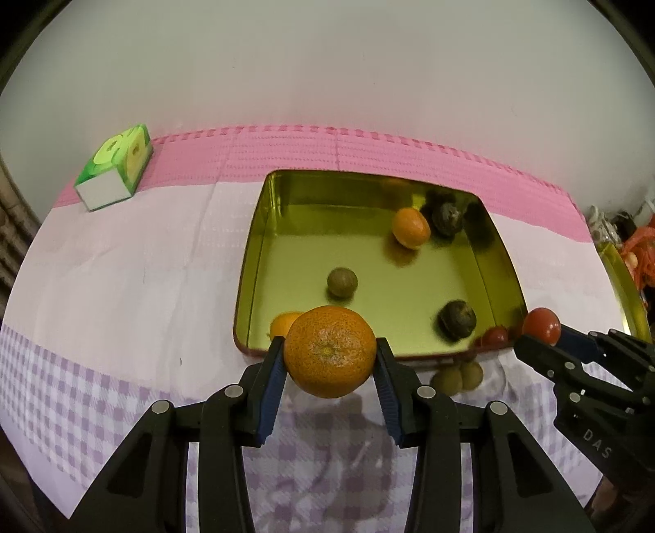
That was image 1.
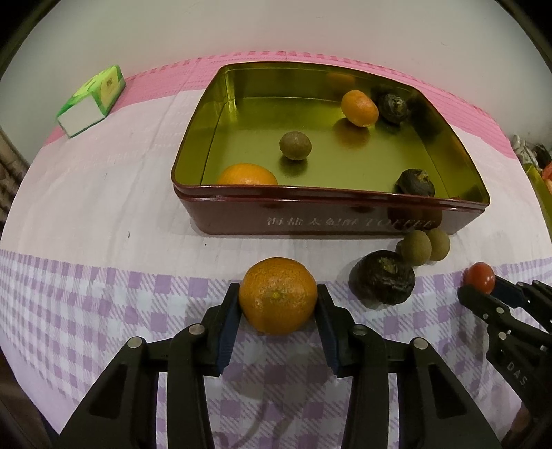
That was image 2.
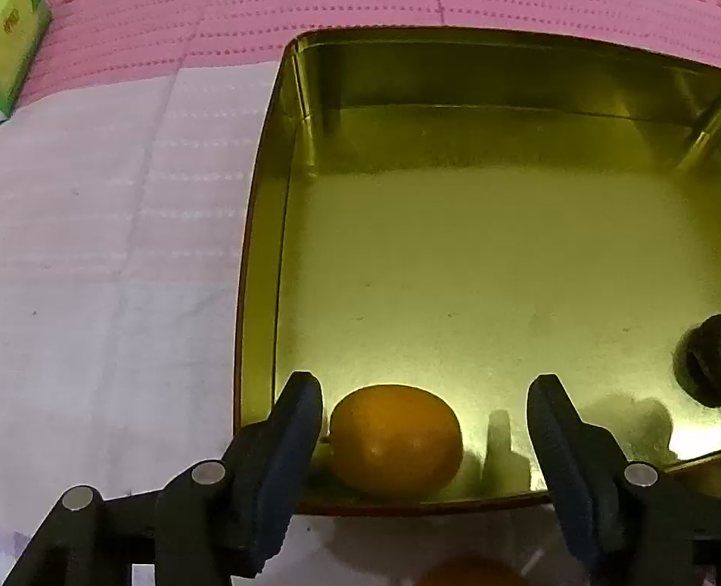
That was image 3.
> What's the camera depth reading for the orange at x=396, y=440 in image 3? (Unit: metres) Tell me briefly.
Roughly 0.121 m.
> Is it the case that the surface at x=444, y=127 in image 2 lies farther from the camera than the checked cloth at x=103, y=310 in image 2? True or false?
true
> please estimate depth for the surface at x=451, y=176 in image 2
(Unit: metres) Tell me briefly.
Approximately 0.155 m.
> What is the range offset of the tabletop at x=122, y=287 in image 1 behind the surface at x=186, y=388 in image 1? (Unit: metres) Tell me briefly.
That's about 0.036 m.
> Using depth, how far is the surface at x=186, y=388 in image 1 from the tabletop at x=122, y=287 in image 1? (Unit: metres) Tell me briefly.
~0.134 m
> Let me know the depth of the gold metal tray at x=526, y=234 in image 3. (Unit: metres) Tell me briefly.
Its depth is about 0.184 m.
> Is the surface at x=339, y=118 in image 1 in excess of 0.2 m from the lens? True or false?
true
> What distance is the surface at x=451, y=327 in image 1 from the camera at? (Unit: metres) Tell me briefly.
Estimated at 0.196 m.
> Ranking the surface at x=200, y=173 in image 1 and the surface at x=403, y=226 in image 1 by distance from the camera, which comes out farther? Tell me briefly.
I think the surface at x=200, y=173 in image 1.
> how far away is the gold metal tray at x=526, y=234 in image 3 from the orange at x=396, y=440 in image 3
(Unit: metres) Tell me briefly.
About 0.107 m.
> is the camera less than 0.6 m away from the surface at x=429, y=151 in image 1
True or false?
true
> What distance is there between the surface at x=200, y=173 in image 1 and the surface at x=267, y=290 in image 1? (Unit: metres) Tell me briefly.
Around 0.212 m.
